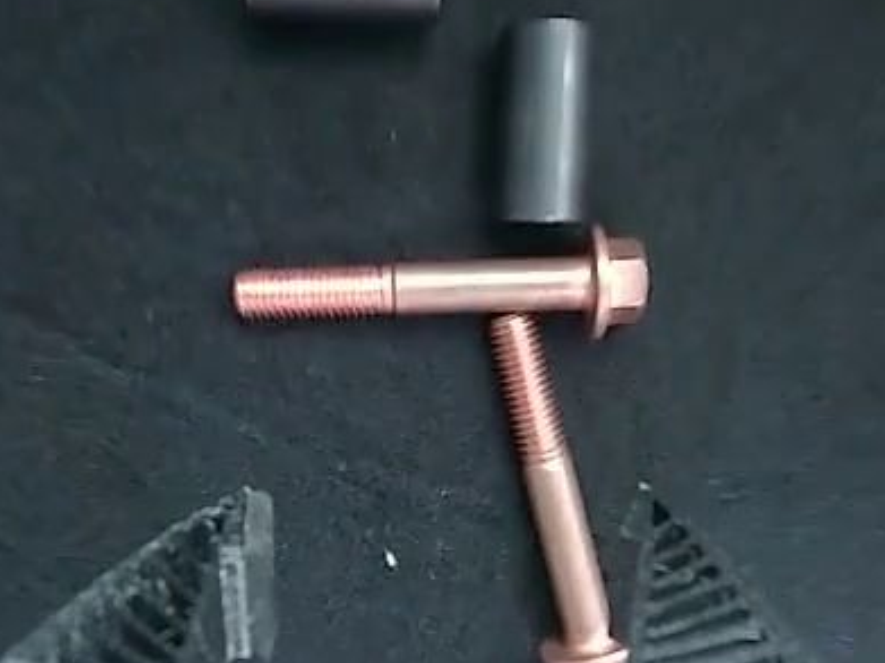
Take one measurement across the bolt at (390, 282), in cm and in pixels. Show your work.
Real size: about 7.9 cm
Opposite edges: (234, 282), (648, 282)
Size in pixels = 648 - 234 = 414 px
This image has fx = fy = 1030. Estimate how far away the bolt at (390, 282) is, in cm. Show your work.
Distance from the camera = focal length * real size / size in pixels = 1030 * 7.9 / 414 = 19.7 cm
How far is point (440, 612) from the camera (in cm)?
21.5
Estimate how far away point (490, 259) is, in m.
0.202
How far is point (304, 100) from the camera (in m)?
0.206
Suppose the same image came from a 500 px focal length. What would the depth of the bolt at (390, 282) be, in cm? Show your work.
Distance from the camera = focal length * real size / size in pixels = 500 * 7.9 / 414 = 9.5 cm
